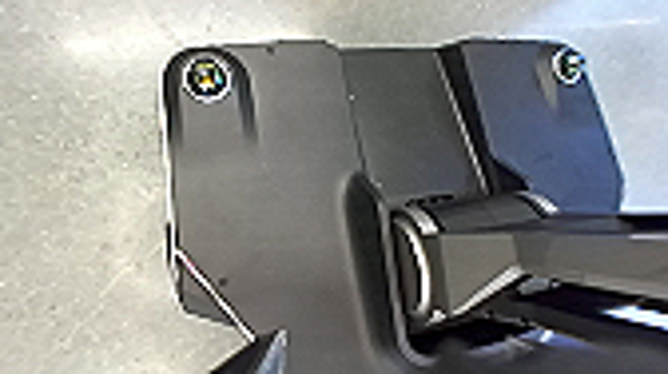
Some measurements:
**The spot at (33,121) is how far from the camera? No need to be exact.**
0.65 meters or so.

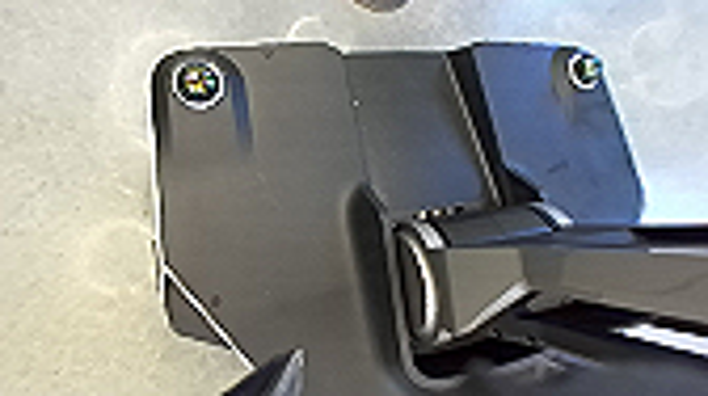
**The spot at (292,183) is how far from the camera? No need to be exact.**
0.42 meters or so.

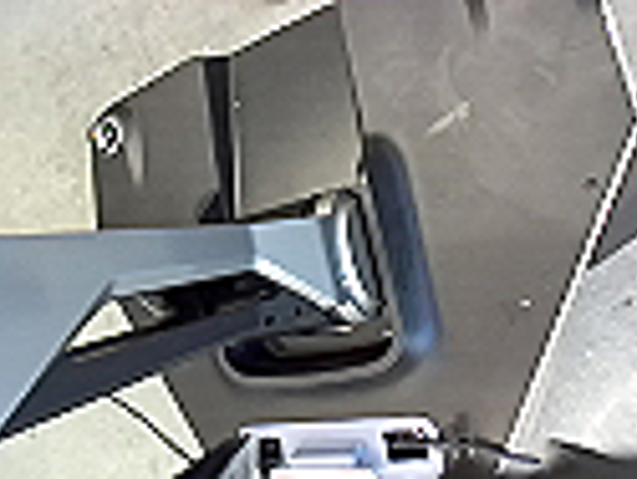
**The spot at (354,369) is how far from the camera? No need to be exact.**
0.41 meters or so.

